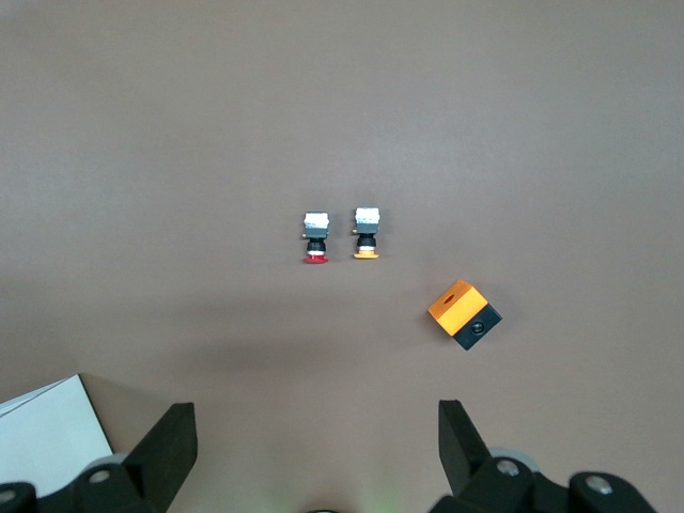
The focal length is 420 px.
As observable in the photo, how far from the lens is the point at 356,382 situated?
0.681 meters

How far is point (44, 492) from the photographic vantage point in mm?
541

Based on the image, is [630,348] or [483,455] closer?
[483,455]

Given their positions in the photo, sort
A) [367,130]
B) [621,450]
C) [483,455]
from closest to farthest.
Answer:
[483,455], [367,130], [621,450]

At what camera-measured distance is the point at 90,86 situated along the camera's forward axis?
640 mm

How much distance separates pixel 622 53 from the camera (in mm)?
619

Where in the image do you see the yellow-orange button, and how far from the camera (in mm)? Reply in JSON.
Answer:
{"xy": [367, 233], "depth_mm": 630}

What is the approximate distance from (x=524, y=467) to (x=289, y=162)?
0.595 m

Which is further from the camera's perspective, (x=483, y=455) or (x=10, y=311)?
(x=10, y=311)

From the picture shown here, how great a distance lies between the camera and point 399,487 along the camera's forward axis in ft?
2.295

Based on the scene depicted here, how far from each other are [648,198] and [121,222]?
83.5 centimetres

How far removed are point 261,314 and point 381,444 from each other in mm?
296

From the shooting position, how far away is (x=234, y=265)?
66.5 cm

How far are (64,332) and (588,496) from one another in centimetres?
78.8

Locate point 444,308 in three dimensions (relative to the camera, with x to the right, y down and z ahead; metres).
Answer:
(0.146, 0.074, 0.609)

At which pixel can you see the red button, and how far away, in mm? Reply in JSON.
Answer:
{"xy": [315, 238], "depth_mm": 641}

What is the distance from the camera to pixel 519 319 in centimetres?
66.5

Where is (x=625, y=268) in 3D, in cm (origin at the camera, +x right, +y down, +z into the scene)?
(44.8, 1.7, 65.3)

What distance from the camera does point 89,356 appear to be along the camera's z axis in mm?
684
